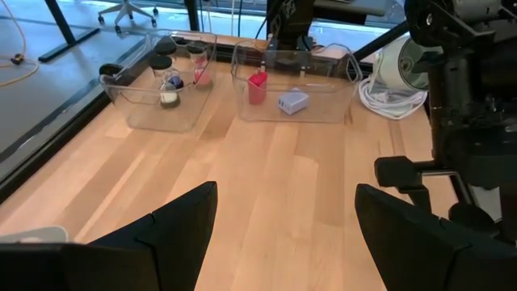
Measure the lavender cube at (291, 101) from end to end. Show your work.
Actual span ≈ 5.7 cm
Edge pixels: (280, 108), (305, 93)
Span in the image = sqrt((305 - 280)^2 + (108 - 93)^2) = 29 px
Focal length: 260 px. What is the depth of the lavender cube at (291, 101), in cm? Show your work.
Distance from the camera = focal length * actual span / span in the image = 260 * 5.7 / 29 = 51.1 cm
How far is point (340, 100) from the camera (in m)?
0.521
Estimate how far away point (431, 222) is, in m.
0.071
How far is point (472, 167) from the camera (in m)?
0.246
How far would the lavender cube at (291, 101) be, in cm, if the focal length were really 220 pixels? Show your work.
Distance from the camera = focal length * actual span / span in the image = 220 * 5.7 / 29 = 43.2 cm
